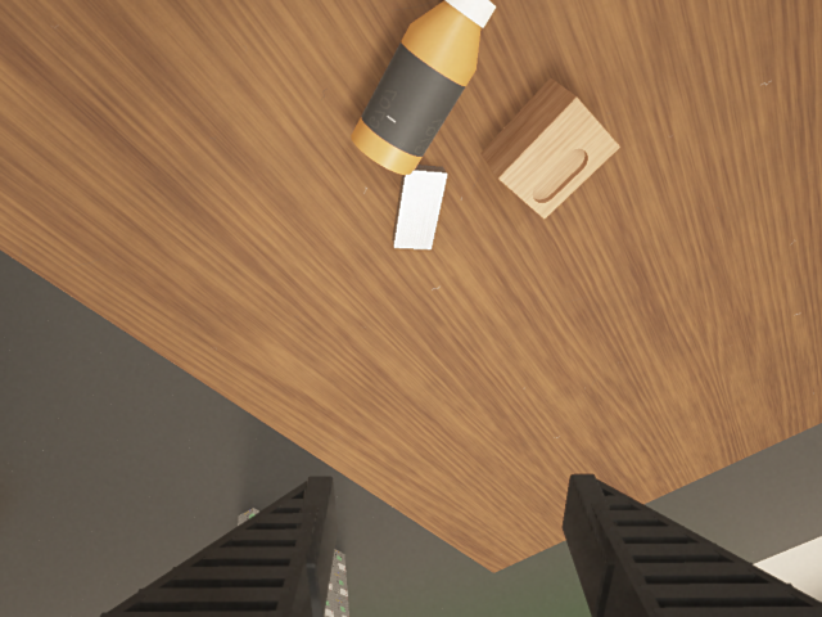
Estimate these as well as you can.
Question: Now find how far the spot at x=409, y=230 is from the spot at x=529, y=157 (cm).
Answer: Around 11.2 cm.

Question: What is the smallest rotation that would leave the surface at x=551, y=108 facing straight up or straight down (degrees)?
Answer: Around 90°.

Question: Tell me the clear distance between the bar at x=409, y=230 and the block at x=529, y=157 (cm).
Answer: Around 3.0 cm.

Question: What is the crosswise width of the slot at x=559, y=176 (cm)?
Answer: Around 1.9 cm.

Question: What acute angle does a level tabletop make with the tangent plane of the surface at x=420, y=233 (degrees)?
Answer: Around 0°.

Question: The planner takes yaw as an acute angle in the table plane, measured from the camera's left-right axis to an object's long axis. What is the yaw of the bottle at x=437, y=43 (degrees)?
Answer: Around 58°.

